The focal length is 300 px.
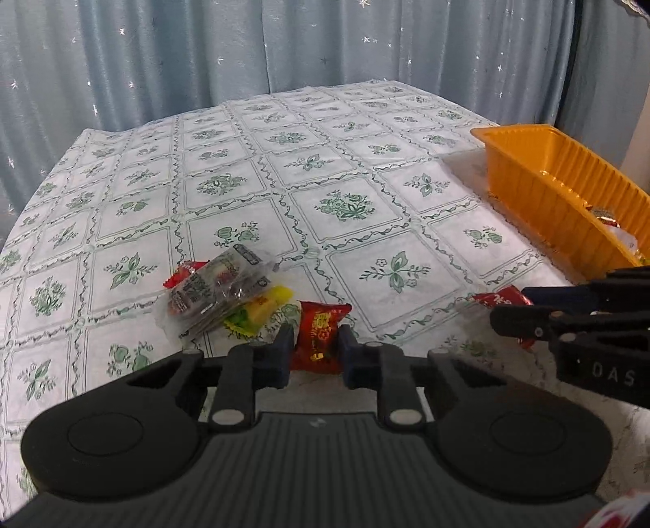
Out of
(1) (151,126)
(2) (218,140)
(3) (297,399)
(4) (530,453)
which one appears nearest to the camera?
(4) (530,453)

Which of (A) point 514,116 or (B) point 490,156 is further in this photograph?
(A) point 514,116

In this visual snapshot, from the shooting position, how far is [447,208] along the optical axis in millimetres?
274

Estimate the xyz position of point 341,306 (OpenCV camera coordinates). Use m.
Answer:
(0.013, 0.026, 0.161)

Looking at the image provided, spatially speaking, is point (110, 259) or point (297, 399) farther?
point (110, 259)

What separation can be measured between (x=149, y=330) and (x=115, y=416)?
0.499ft

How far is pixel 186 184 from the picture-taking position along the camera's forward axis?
0.312m

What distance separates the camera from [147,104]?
53.9 centimetres

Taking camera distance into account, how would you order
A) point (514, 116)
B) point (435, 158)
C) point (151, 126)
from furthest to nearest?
point (514, 116) → point (151, 126) → point (435, 158)

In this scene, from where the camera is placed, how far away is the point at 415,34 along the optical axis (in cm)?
66.9

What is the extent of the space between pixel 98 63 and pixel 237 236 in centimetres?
56.8

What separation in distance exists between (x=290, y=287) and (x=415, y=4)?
879 millimetres

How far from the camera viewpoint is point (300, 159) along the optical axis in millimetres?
342

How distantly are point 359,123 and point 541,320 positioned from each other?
1.263 feet

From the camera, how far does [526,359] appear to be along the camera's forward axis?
160mm

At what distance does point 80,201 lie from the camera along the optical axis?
30.7 cm

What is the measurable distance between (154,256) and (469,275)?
258mm

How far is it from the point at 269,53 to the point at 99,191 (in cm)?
45.8

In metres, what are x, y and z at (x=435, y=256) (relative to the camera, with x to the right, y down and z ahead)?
(0.095, -0.001, 0.231)

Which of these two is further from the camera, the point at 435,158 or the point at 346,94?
the point at 346,94

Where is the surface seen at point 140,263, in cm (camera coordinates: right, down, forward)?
(-15.1, 0.5, 23.0)

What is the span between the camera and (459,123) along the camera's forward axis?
44.0cm

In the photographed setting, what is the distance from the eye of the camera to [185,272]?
20.7 cm
